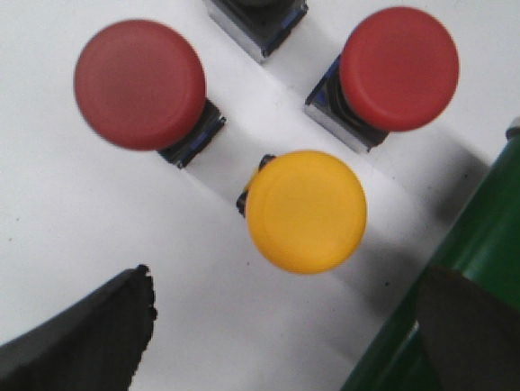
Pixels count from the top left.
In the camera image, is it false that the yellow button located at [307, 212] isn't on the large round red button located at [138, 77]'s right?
yes
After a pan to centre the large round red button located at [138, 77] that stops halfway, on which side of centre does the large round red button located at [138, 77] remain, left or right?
left
